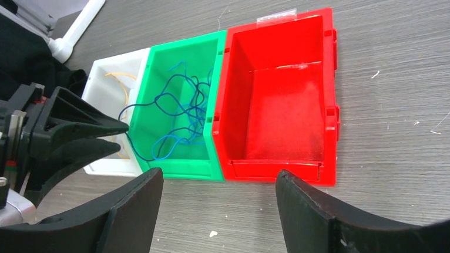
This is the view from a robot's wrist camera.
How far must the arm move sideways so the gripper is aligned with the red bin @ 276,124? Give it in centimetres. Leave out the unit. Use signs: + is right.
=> +7.3
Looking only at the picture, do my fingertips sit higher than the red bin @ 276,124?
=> no
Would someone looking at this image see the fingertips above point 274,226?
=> yes
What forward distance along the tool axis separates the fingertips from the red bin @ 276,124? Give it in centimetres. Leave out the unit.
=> 14.6
